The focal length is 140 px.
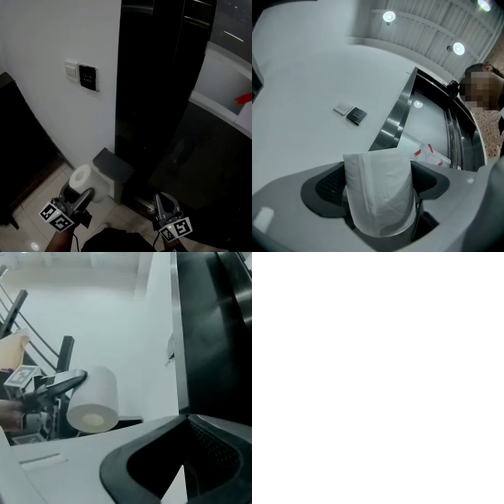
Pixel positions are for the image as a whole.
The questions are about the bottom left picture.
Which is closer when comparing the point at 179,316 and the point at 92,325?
the point at 179,316

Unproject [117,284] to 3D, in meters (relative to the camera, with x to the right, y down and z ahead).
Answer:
(-0.492, -3.009, 4.165)

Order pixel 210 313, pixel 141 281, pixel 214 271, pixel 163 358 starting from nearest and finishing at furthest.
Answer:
1. pixel 210 313
2. pixel 214 271
3. pixel 163 358
4. pixel 141 281

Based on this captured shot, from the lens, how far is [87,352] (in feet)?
12.32

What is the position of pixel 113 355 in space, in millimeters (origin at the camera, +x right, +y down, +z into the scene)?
(-334, -566, 3661)

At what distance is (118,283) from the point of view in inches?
164.34

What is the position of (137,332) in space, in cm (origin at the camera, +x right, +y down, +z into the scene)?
(24.9, -122.6, 370.8)

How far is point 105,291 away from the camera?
162.88 inches

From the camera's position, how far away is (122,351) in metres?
3.65

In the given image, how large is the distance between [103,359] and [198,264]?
3.41 m

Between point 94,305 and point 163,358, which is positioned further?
point 94,305

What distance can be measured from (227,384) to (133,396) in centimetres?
317.9

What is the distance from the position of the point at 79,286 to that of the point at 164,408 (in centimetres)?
509.0

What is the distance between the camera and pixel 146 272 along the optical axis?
377.8 centimetres

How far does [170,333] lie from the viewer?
0.58 metres

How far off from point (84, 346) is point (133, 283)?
2.58 metres

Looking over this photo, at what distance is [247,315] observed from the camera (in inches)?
10.38

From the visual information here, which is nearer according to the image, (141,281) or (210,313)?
(210,313)

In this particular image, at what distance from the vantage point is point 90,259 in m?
4.37

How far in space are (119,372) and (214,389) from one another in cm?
331.9

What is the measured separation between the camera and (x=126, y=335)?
371.9 cm

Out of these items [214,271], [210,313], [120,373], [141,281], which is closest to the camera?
[210,313]

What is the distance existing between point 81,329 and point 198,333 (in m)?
4.08
